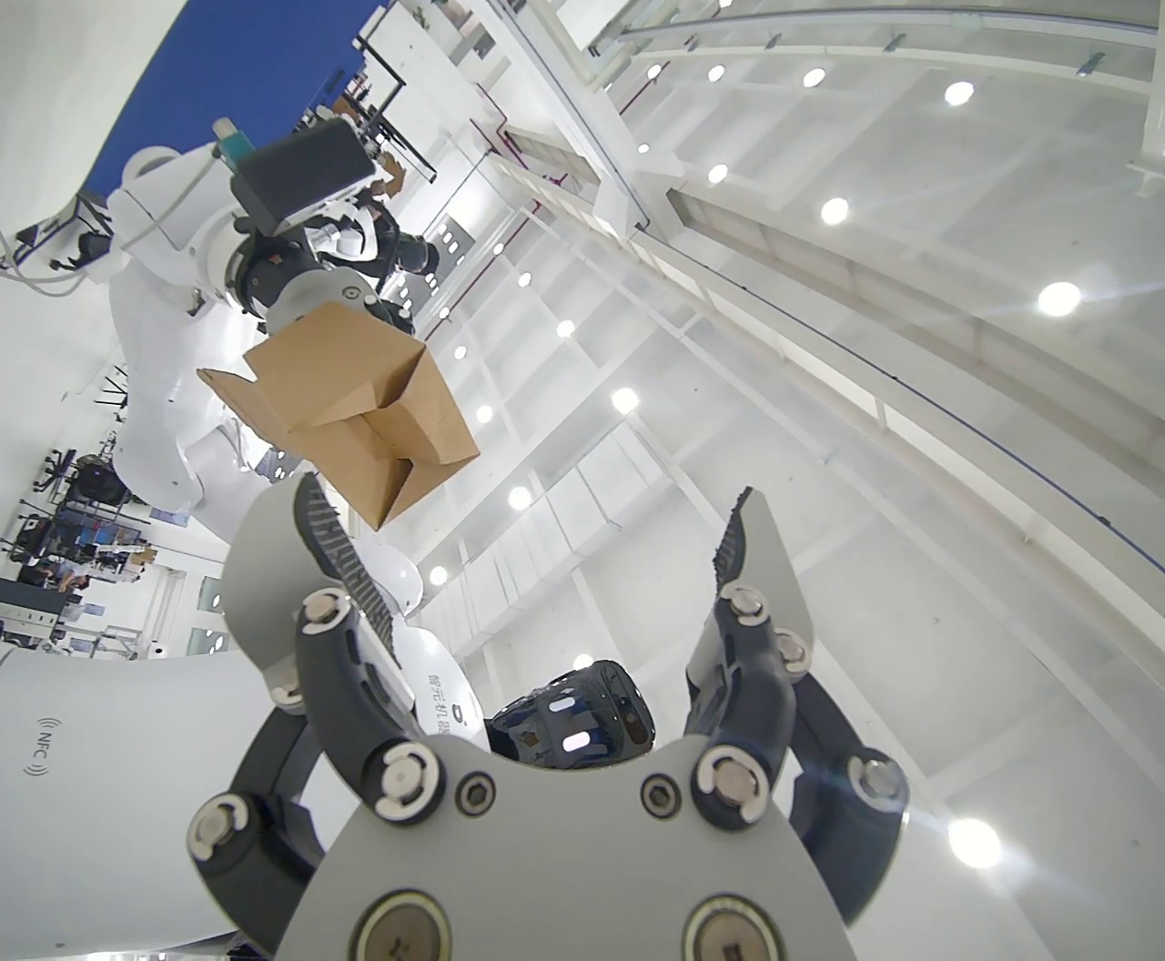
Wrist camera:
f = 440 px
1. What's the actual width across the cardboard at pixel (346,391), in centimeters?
8.6 cm
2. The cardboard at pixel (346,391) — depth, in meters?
0.212 m
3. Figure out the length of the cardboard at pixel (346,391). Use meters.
0.136 m
